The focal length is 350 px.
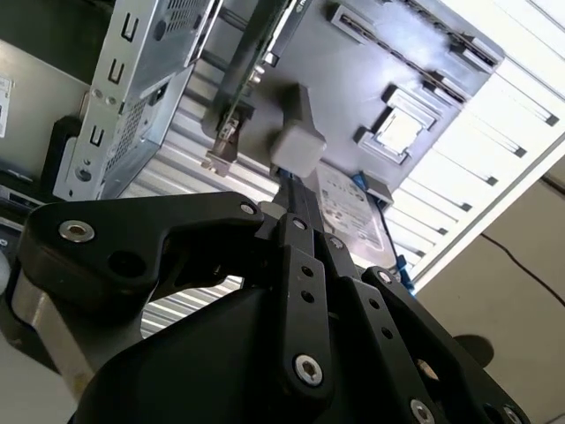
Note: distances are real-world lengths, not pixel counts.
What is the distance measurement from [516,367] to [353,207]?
7.223 ft

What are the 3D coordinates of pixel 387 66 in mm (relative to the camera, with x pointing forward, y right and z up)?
(318, 97, 132)

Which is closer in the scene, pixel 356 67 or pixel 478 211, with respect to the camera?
pixel 356 67

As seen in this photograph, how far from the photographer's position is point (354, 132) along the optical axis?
0.35 metres

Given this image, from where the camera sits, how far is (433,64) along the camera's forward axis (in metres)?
0.32

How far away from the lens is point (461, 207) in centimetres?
40.7

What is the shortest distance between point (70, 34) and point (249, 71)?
4.69 inches

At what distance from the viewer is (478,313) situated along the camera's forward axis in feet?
5.54

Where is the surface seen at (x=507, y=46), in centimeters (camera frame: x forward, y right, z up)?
(31.4, 20.5, 15.0)

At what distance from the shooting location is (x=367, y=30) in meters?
0.29

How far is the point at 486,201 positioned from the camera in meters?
0.40

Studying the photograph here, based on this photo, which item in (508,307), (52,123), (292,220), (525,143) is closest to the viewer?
(292,220)

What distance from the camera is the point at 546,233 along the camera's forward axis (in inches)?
55.89

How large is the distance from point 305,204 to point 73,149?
5.39 inches

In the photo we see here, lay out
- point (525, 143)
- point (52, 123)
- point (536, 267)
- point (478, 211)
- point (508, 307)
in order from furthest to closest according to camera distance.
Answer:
point (508, 307)
point (536, 267)
point (478, 211)
point (525, 143)
point (52, 123)

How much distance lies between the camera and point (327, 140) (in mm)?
357

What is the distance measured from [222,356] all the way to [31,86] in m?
0.20

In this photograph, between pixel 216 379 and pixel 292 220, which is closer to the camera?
pixel 216 379

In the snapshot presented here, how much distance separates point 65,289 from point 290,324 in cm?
4.3

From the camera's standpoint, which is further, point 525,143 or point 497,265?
point 497,265

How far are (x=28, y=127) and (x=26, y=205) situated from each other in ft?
0.16

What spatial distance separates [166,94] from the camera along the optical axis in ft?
1.09

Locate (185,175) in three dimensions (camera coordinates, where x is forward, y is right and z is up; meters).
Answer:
(0.387, -0.106, 0.040)
